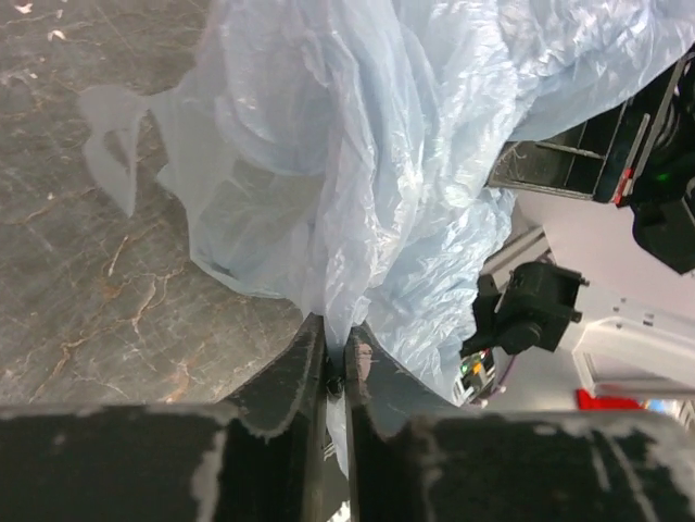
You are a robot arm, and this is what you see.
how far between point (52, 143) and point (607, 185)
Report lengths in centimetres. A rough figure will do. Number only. 36
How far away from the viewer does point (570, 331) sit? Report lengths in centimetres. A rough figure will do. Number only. 47
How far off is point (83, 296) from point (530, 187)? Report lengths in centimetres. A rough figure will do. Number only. 30
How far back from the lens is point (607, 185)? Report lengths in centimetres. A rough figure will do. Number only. 26
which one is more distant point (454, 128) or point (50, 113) point (50, 113)
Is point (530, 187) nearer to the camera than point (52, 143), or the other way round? point (530, 187)
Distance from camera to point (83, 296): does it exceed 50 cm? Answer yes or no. no
